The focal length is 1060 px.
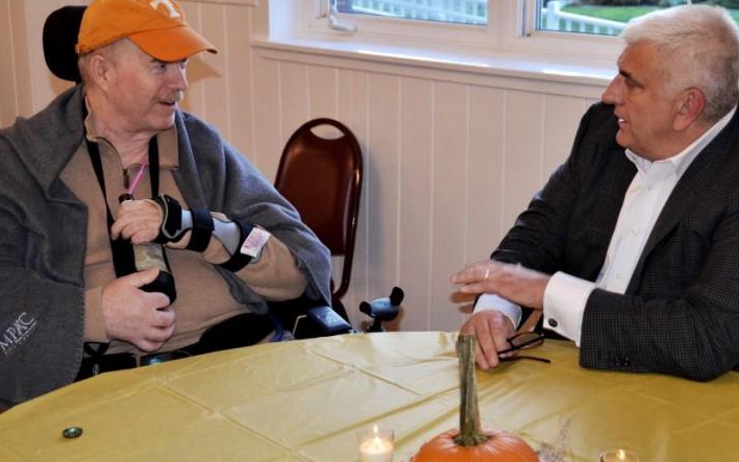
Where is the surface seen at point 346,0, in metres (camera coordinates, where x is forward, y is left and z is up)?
(4.13, 0.09, 0.90)

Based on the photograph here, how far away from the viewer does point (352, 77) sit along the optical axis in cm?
381

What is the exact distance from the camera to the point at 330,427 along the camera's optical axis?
68.3 inches

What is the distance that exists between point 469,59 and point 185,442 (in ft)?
7.03

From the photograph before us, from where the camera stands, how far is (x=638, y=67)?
225cm

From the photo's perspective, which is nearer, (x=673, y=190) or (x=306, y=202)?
(x=673, y=190)

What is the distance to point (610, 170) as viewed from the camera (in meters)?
2.44

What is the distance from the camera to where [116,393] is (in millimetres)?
1891

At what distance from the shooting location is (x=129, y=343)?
2.46m

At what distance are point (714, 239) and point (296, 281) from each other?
1038 millimetres

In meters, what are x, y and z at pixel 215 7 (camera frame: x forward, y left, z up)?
(4.31, 0.62, 0.90)

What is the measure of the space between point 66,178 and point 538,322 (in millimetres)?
1169

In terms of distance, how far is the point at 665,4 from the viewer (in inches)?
125

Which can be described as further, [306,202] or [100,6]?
[306,202]

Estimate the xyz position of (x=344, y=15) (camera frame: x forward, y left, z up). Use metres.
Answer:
(4.11, 0.10, 0.83)

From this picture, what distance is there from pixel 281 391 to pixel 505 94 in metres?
1.72

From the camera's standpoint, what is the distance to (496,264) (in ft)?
7.33

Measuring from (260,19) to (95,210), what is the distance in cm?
178

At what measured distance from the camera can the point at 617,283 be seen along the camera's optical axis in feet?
7.80

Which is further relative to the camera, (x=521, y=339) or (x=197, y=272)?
(x=197, y=272)

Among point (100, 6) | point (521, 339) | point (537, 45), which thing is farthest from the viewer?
point (537, 45)

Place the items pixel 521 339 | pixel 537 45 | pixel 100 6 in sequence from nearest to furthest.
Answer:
pixel 521 339 → pixel 100 6 → pixel 537 45

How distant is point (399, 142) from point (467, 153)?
312 millimetres
